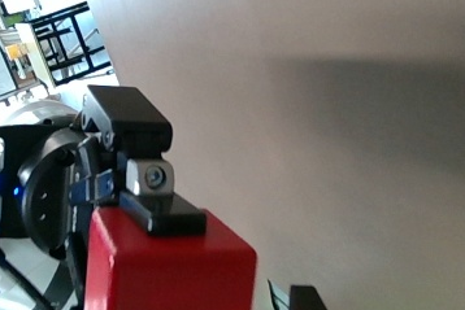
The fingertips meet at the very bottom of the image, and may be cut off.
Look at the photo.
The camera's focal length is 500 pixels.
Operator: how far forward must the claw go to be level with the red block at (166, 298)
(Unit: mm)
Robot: 15
